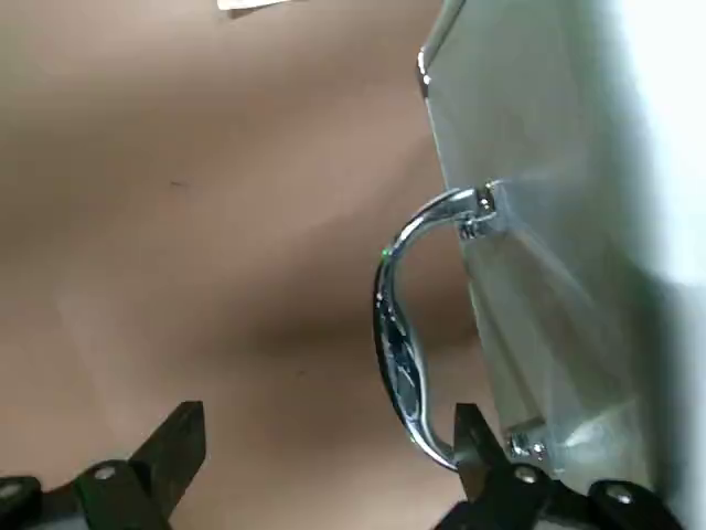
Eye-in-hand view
Q1. From where the camera stands, is the point at [238, 505] or the handle at [398, 342] closer? Format: JSON
A1. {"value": "handle at [398, 342]"}

Q2. Work out how far the point at [297, 426] is from the camera's viewpoint. (in inches) Format: JSON
A2. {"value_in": 16.1}

Q3. Estimate depth: the point at [296, 61]. (in inches) Format: JSON
A3. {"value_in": 13.8}

Q4. Check whether the distance from the camera to the point at [157, 199] exceeds 6 inches. Format: JSON
A4. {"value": true}

